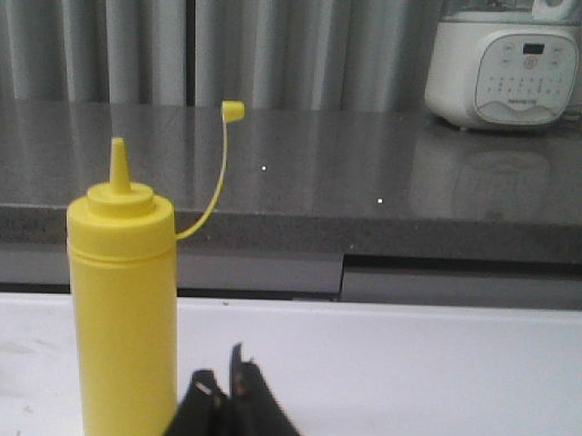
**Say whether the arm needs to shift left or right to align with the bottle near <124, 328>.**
left

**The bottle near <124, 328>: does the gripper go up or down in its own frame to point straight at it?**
down

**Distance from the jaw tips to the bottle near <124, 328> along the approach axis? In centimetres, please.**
18.3

